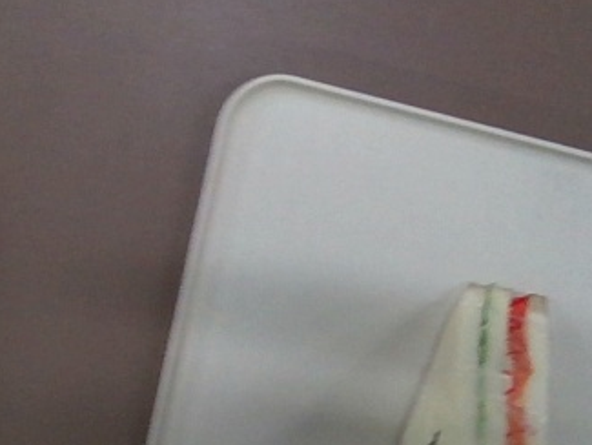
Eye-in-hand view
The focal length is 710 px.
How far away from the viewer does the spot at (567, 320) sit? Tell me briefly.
40.9 cm or so.
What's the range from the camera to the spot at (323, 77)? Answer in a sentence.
The depth is 39.7 cm.
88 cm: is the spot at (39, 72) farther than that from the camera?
No
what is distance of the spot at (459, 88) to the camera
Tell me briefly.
About 39.7 cm from the camera.
